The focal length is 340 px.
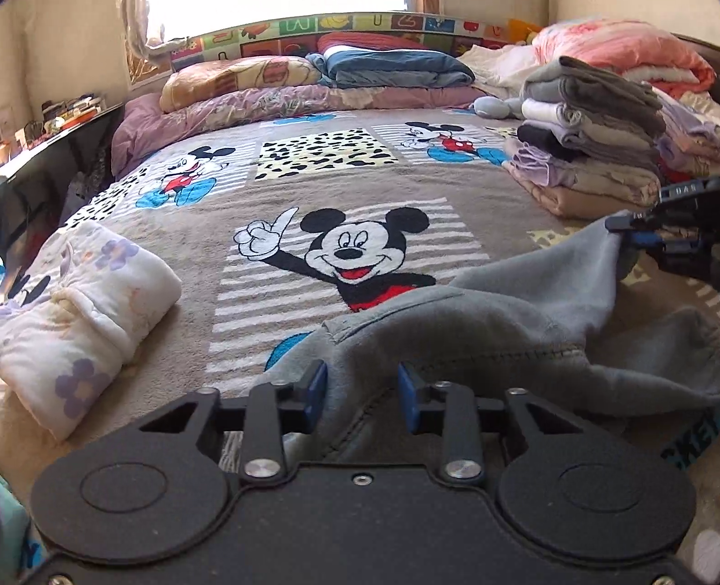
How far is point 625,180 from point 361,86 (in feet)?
3.026

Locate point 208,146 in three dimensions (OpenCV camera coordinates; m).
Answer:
(-0.413, -0.398, 0.800)

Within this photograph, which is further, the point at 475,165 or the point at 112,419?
the point at 475,165

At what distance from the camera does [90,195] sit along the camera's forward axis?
3.549 feet

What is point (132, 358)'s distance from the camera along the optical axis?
26.0 cm

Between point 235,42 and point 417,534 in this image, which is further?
point 235,42

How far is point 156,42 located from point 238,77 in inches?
20.46

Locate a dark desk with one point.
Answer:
[43,180]

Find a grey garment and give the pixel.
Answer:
(521,316)

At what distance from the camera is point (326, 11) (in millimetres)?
1177

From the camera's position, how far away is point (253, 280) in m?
0.345

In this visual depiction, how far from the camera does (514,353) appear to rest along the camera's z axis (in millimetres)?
163

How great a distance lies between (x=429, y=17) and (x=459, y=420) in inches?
69.95

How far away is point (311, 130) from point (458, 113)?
0.501 m

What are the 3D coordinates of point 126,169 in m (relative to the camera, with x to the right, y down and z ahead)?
(-0.864, -0.451, 0.975)

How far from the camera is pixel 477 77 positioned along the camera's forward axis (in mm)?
1097

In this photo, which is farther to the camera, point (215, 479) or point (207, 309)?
point (207, 309)

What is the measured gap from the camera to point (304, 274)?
34.7 centimetres

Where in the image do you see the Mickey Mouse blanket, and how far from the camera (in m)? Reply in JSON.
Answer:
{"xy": [353, 189], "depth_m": 0.503}

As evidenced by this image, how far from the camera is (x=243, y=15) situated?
108.0 cm

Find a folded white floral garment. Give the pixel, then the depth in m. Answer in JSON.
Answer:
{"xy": [89, 316], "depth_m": 0.222}
